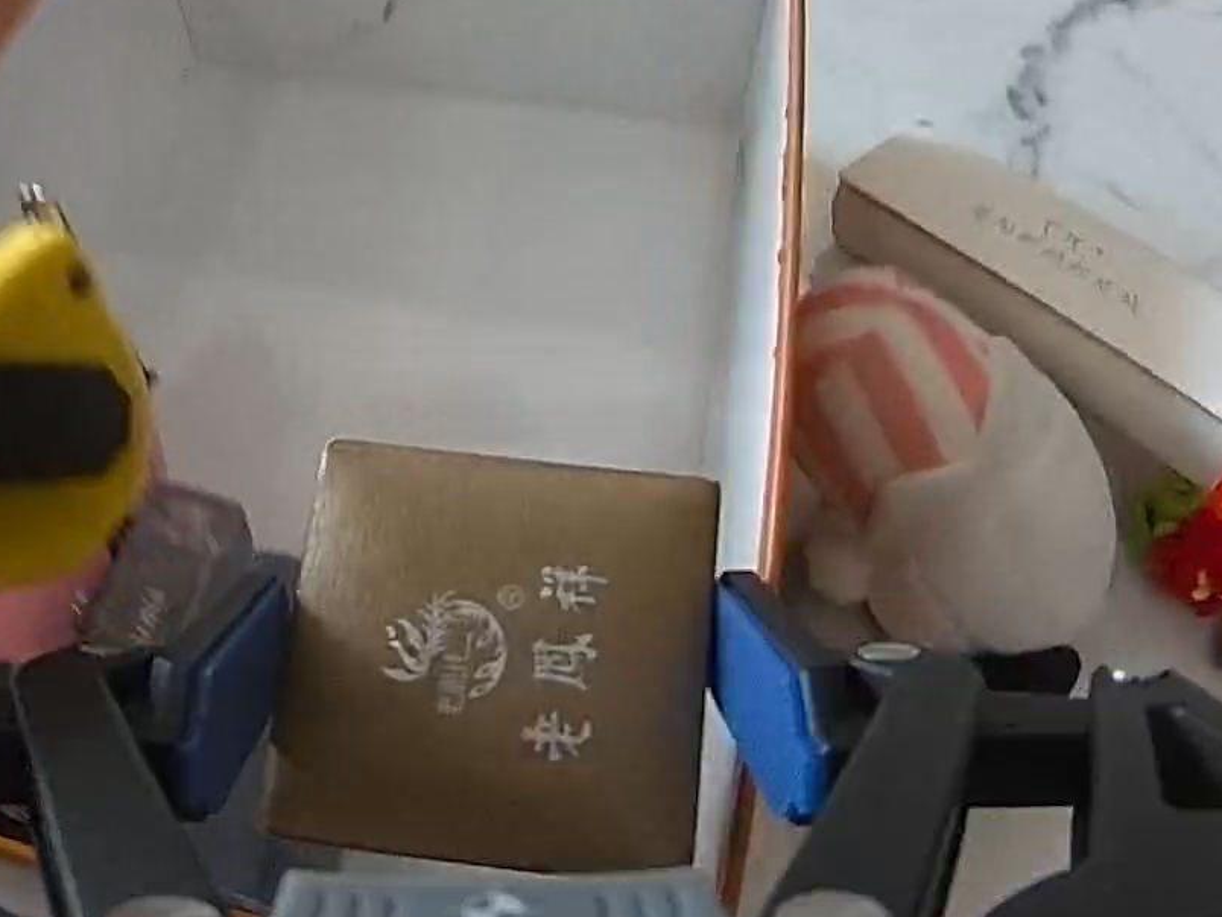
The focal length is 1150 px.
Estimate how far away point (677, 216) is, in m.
0.384
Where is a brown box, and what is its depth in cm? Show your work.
Location: (499, 648)
Edge pixels: (295, 640), (702, 683)
Size in the image = √((702 − 295)² + (683 − 640)²) = 409 px
Real size ≈ 4.8 cm
Distance = focal length × real size ÷ size in the image = 1150 × 4.8 ÷ 409 = 13.5 cm
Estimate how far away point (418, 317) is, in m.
0.363
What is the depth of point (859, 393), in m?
0.255
